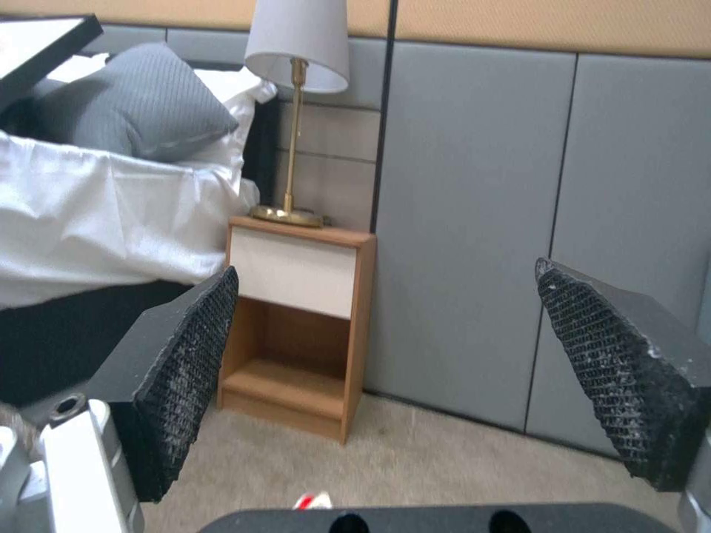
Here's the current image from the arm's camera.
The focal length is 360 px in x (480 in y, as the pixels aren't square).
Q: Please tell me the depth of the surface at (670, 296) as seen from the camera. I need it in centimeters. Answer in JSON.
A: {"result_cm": 104.2}
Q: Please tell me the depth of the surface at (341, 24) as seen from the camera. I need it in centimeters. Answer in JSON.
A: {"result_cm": 108.9}
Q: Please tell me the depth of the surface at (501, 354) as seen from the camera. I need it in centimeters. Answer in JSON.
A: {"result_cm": 116.4}
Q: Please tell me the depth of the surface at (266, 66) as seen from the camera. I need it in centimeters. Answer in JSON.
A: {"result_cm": 118.5}
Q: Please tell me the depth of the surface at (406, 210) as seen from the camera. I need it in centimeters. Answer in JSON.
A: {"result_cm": 119.7}
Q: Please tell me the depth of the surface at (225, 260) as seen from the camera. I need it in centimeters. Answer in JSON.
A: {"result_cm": 104.6}
